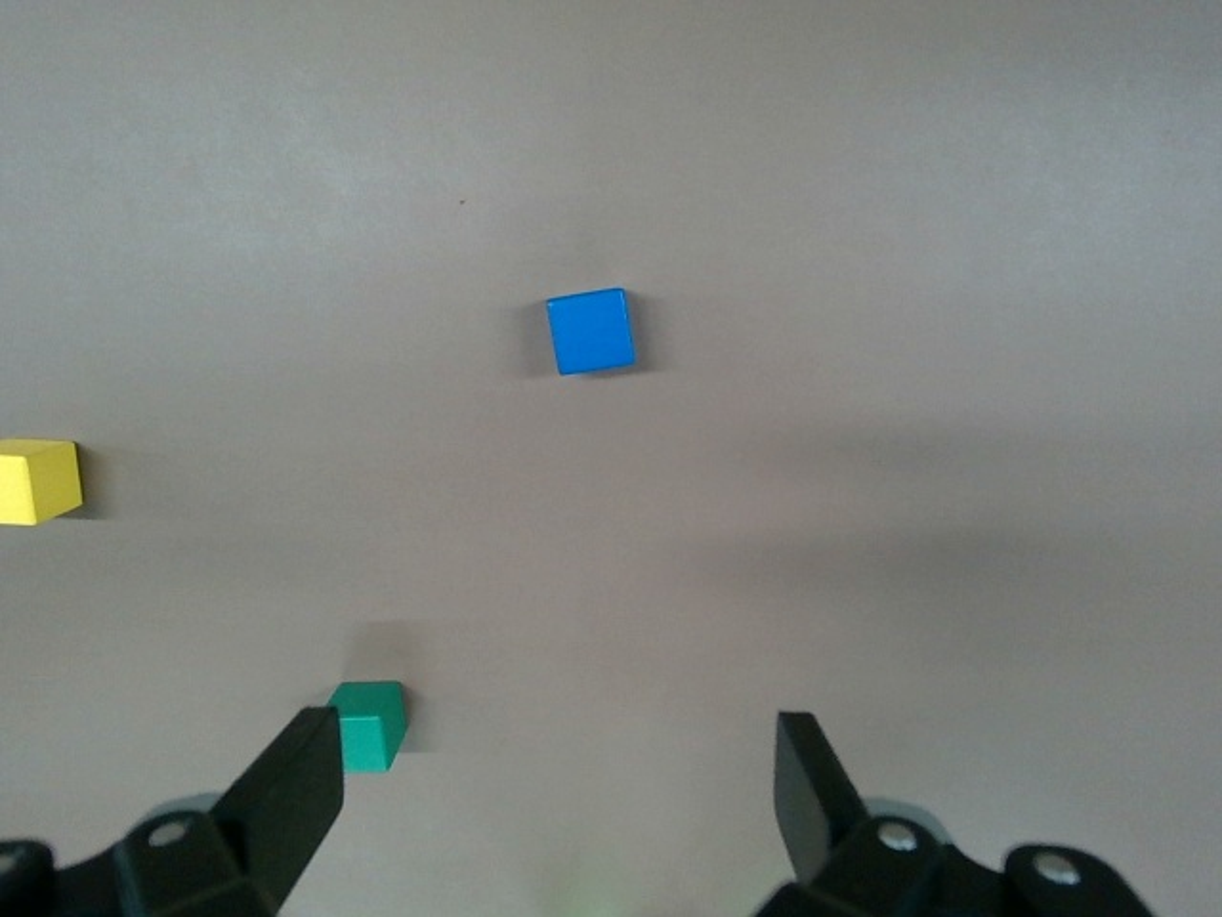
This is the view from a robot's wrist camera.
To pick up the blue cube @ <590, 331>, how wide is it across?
About 5.5 centimetres.
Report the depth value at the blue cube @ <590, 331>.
Its depth is about 47.3 centimetres.
